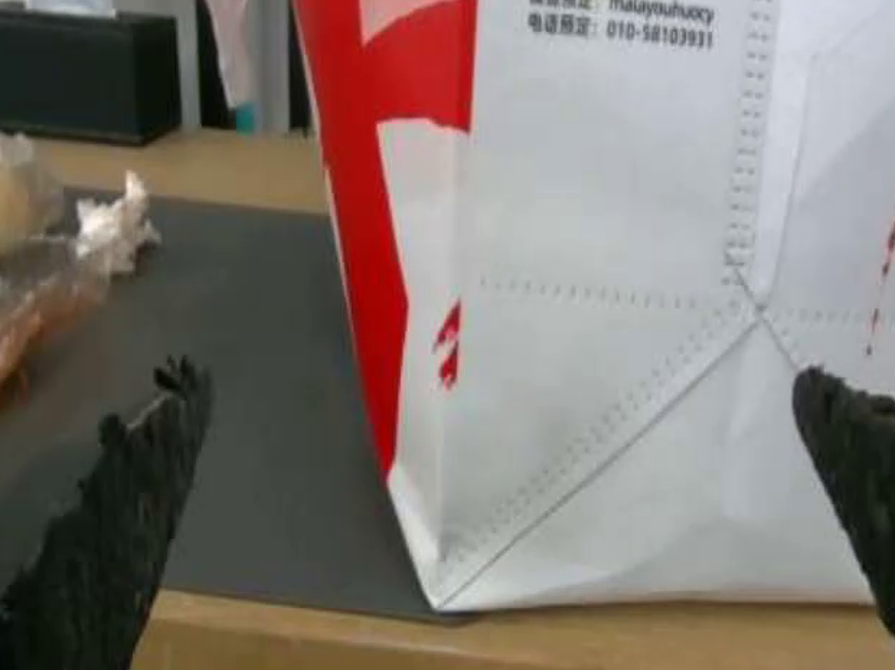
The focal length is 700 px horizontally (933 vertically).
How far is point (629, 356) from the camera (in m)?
0.224
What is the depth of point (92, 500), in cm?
9.1
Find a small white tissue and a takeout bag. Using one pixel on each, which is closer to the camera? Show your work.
Small white tissue: pixel (114, 228), depth ≈ 47.2 cm
Takeout bag: pixel (676, 139), depth ≈ 20.5 cm
Depths: 20.5 < 47.2
Closer to the camera: takeout bag
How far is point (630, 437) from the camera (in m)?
0.232
